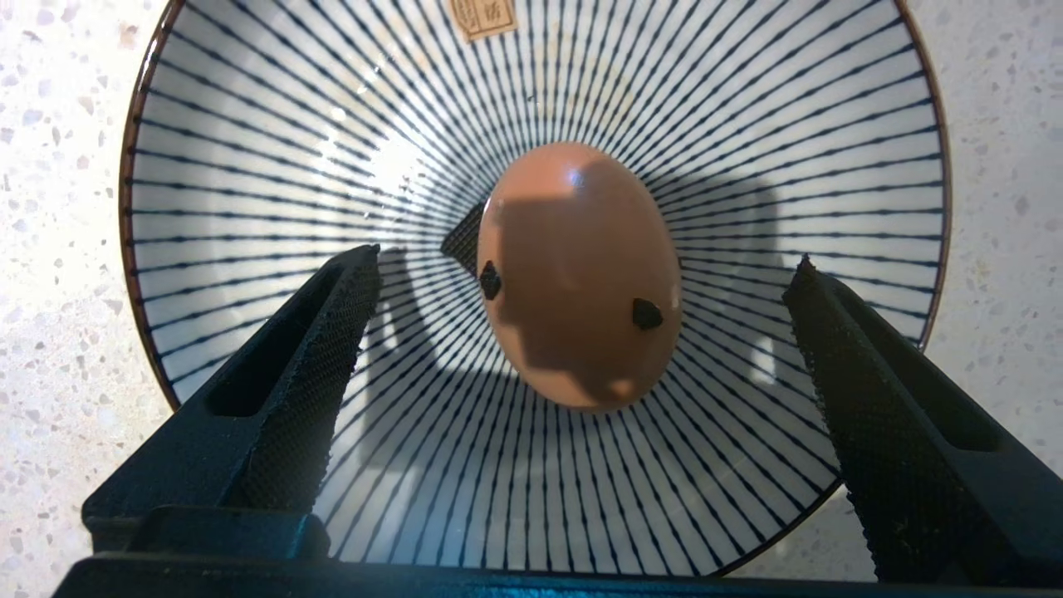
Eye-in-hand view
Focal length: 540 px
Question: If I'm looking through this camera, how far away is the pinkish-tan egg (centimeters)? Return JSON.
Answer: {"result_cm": 10.2}

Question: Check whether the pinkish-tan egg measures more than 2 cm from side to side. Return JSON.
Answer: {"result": true}

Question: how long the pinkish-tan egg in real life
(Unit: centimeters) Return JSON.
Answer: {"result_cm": 5.7}

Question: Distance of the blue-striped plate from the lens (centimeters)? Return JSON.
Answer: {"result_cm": 12.2}

